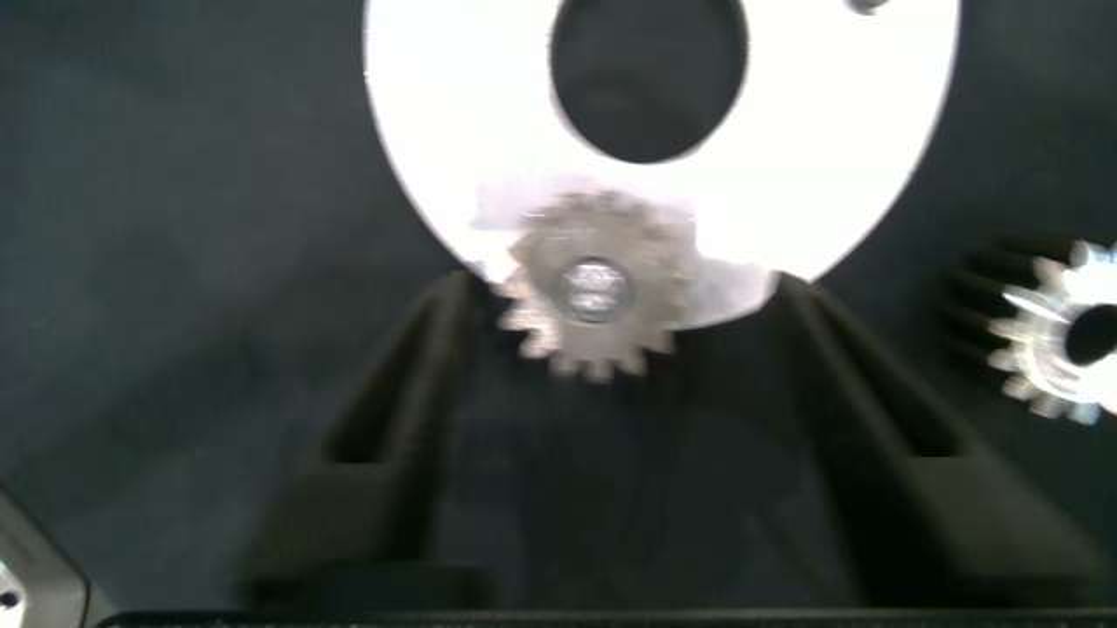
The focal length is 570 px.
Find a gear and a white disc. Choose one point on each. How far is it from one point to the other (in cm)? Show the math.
Gear: at (596, 286), depth ≈ 11.5 cm
White disc: at (789, 182), depth ≈ 13.9 cm
Offset in the image plane ≈ 5.6 cm
Depth offset = 13.9 − 11.5 = 2.4 cm
Distance = √(offset in the image plane² + depth offset²) = √(5.6² + 2.4²) = 6.1 cm
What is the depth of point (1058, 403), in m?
0.13
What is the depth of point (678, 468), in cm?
16.7
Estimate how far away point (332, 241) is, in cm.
16.1
